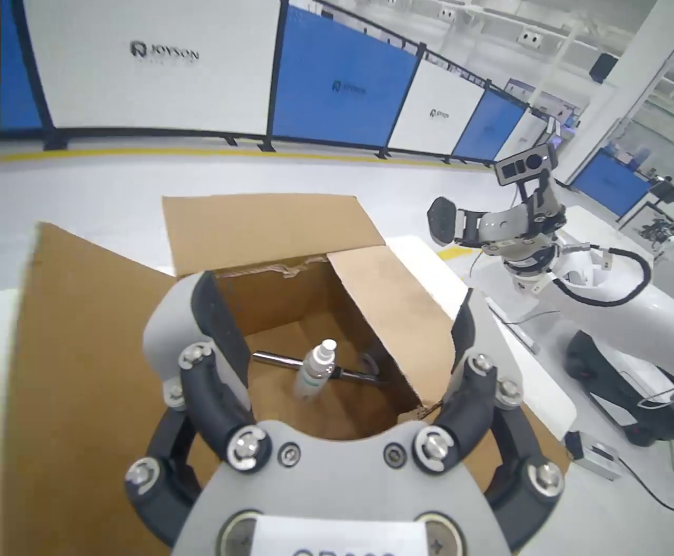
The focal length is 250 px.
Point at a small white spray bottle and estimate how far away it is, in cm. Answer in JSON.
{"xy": [316, 370], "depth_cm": 29.9}
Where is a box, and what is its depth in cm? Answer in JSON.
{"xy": [263, 232], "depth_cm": 34.1}
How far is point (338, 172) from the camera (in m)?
2.400
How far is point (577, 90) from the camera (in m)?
3.770
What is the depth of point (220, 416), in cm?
6.7
